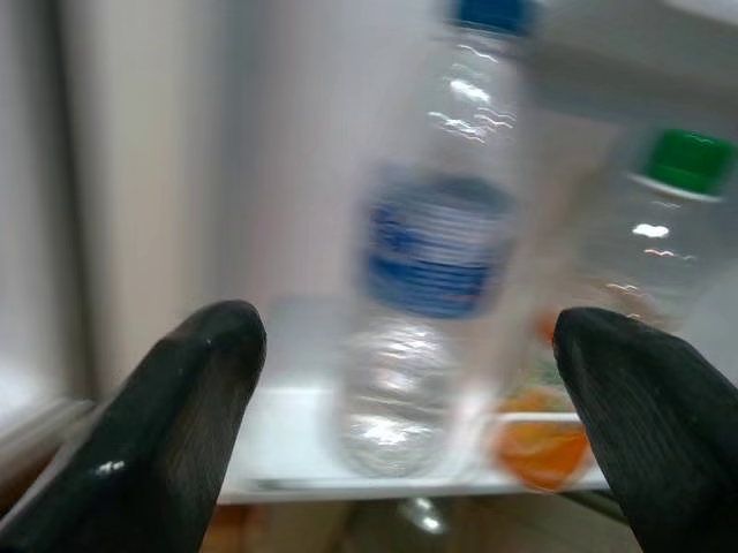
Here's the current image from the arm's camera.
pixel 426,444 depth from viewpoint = 254mm
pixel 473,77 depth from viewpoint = 177mm
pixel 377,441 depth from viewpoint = 252mm
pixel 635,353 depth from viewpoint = 76mm
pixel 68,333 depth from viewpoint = 299mm
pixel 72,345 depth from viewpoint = 300mm
